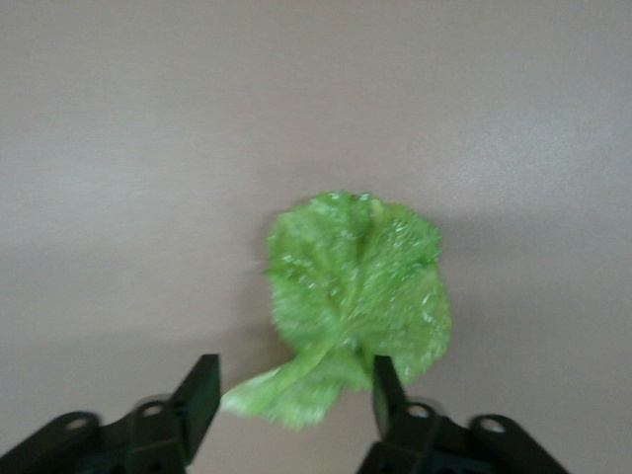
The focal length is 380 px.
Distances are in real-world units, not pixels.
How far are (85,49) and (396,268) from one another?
222mm

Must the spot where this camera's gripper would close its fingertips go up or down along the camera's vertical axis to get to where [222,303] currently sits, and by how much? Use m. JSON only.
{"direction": "up", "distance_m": 0.024}

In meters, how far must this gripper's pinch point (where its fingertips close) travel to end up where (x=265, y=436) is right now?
0.107

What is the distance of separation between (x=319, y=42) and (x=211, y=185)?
0.351ft

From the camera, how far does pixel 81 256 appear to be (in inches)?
8.95

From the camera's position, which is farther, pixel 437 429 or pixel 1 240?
pixel 1 240

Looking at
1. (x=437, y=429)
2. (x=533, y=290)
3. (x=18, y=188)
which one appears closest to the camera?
(x=437, y=429)

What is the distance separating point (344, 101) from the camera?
23.2cm

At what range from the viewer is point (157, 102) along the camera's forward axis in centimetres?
22.4

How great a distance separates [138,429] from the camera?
0.339 feet

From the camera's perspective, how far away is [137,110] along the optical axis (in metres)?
0.223

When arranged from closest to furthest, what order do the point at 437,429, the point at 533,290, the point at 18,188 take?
the point at 437,429 → the point at 18,188 → the point at 533,290

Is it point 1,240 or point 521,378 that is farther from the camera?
point 521,378

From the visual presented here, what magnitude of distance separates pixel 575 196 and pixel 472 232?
74mm

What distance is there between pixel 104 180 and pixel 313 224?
0.415 feet

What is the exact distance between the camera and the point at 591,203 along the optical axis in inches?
9.87

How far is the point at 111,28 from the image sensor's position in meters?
0.218

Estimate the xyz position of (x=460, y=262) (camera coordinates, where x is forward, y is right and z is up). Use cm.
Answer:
(24.7, 9.1, -1.4)

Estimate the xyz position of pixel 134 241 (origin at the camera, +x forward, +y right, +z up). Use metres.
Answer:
(0.229, -0.111, 0.000)

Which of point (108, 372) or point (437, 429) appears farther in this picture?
point (108, 372)

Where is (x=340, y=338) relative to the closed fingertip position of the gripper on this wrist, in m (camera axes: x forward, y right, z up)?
(0.071, 0.023, 0.003)

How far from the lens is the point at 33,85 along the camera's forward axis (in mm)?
217

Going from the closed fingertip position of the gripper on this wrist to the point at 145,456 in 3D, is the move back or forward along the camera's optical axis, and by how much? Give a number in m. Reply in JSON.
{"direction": "back", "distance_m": 0.078}

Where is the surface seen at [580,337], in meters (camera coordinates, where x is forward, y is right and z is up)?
(0.258, 0.177, -0.065)

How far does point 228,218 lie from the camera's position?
233mm

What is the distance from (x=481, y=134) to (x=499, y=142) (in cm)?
1.3

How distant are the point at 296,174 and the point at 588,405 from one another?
0.833ft
